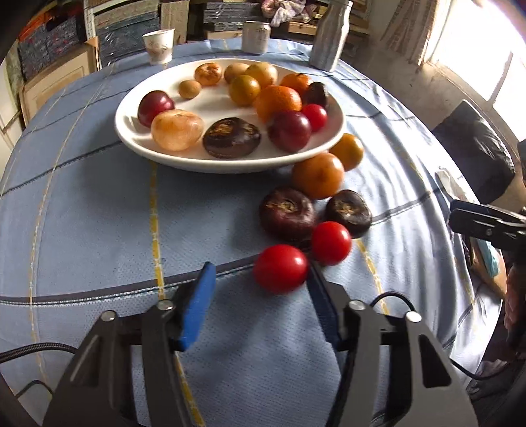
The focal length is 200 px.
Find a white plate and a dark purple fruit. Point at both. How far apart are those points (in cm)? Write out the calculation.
White plate: pixel (212, 104), depth ≈ 21.1 cm
Dark purple fruit: pixel (287, 215), depth ≈ 13.6 cm
Offset in the image plane ≈ 15.3 cm
Depth offset = 21.1 − 13.6 = 7.5 cm
Straight-line distance = √(offset in the image plane² + depth offset²) = √(15.3² + 7.5²) = 17.0 cm
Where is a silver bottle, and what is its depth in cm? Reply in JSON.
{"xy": [329, 54], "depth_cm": 33.8}
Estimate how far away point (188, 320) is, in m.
0.069
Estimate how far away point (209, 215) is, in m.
0.149
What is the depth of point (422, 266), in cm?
15.0
